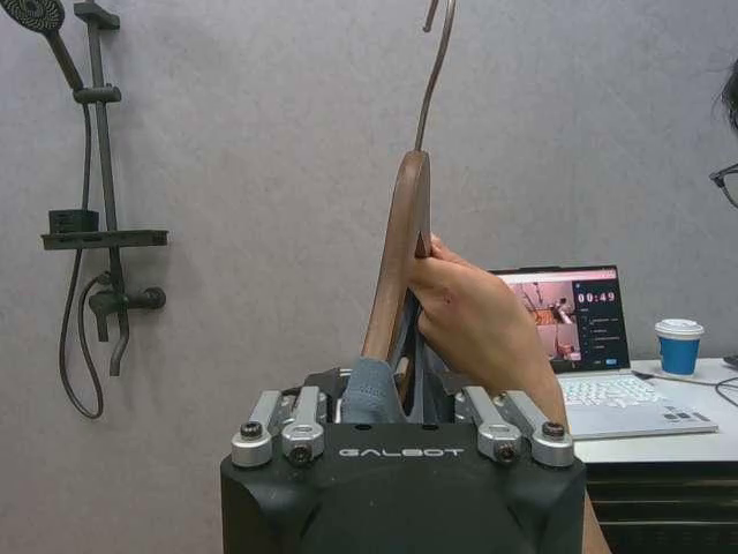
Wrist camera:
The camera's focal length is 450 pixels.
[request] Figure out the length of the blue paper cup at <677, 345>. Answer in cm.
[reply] about 12 cm
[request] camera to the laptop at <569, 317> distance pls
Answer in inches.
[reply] about 39 in
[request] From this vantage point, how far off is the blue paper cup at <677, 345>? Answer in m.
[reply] about 0.98 m
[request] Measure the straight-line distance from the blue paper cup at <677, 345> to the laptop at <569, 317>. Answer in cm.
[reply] about 24 cm
